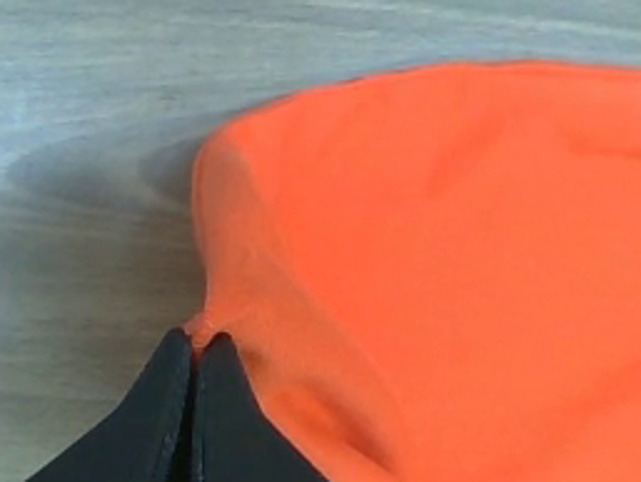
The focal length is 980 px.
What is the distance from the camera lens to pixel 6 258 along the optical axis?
0.833ft

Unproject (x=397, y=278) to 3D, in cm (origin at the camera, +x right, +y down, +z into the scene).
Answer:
(2.2, 1.1, 28.1)

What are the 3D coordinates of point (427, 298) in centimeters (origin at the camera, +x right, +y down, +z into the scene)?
(3.0, 1.6, 28.4)

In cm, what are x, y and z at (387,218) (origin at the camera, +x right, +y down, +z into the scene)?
(1.9, -0.6, 27.8)

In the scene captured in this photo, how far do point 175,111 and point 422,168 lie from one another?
0.234 ft

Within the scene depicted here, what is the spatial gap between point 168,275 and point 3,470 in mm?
68

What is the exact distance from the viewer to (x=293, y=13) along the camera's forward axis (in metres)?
0.27

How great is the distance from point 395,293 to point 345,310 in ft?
0.05

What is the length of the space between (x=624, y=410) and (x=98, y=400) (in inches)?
6.20

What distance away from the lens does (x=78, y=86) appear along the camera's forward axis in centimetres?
25.8

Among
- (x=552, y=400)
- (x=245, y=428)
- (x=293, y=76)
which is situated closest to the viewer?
(x=245, y=428)

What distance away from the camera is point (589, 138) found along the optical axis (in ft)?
0.96

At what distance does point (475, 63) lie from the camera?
28.9 centimetres

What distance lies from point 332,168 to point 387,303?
0.04m

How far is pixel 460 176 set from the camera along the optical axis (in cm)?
28.3

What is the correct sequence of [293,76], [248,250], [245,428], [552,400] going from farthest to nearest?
[552,400]
[293,76]
[248,250]
[245,428]

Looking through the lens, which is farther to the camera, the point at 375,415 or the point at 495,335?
the point at 495,335

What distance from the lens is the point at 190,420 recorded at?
0.11 metres

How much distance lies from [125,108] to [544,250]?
0.421 feet

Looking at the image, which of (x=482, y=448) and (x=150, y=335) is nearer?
(x=150, y=335)

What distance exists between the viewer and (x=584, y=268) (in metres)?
0.30

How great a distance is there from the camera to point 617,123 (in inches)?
11.55

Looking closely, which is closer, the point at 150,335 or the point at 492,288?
the point at 150,335
